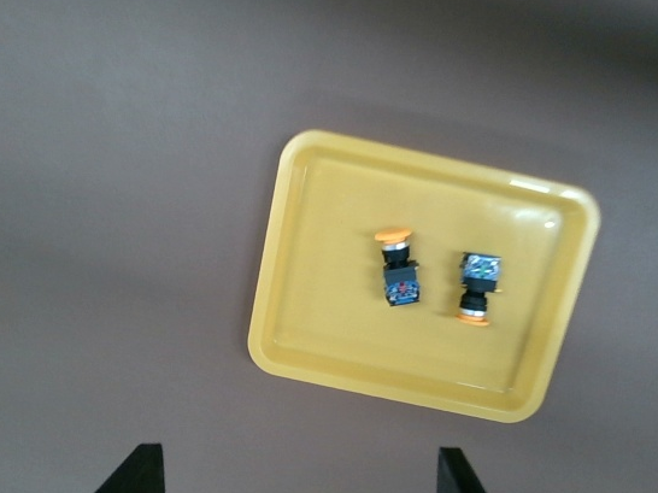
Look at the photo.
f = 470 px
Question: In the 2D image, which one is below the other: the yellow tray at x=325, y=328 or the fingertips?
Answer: the fingertips

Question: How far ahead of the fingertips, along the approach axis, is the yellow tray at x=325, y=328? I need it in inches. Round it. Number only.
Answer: 14

